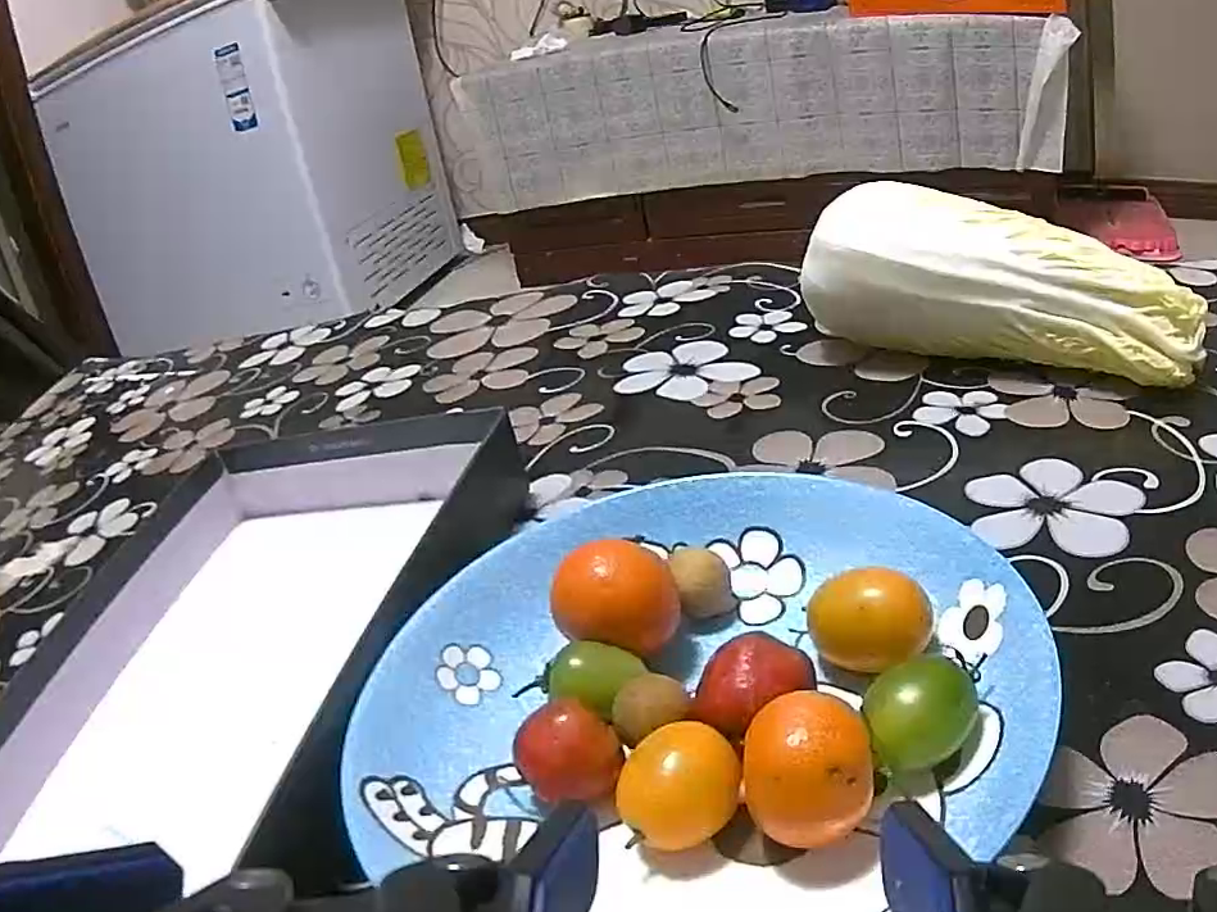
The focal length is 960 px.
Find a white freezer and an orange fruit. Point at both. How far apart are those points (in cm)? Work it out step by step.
White freezer: at (250, 146), depth ≈ 165.4 cm
Orange fruit: at (805, 765), depth ≈ 23.0 cm
Offset across the image ≈ 142.4 cm
Depth offset = 165.4 − 23.0 = 142.4 cm
Distance = √(offset across the image² + depth offset²) = √(142.4² + 142.4²) = 201.4 cm
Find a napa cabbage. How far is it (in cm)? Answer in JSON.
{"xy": [994, 289], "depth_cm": 42.7}
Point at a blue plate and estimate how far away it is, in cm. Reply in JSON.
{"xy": [417, 699], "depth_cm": 29.3}
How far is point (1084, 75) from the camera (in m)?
1.75
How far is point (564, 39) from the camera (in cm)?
193.1
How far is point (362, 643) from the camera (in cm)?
28.6
